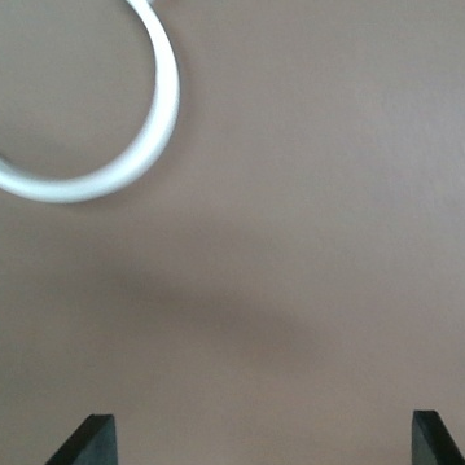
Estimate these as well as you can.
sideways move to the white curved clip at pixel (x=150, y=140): 9 centimeters left.
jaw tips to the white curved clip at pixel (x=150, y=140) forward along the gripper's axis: 19 centimeters.
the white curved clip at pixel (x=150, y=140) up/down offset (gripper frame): 11 centimeters up.
